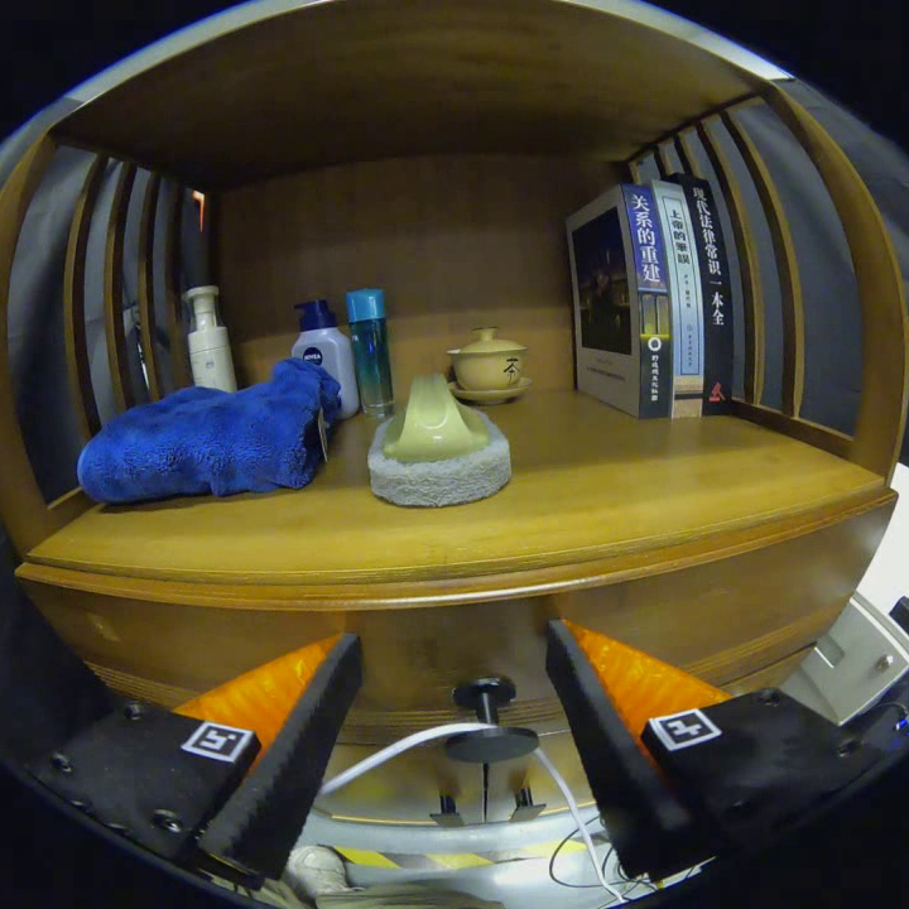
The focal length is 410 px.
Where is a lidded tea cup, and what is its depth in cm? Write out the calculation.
Position in the image: (489, 364)
Edge pixels: (449, 369), (525, 362)
Size in the image = sqrt((525 - 449)^2 + (369 - 362)^2) = 76 px
Real size: about 7.8 cm
Depth = focal length * real size / size in the image = 410 * 7.8 / 76 = 42.1 cm
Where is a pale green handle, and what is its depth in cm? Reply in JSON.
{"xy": [438, 452], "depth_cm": 19.8}
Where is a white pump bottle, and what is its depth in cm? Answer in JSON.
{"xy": [210, 338], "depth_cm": 36.3}
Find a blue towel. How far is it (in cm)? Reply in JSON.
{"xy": [203, 442], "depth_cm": 20.6}
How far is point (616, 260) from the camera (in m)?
0.307
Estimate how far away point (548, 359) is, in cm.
48.4
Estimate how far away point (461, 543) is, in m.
0.167
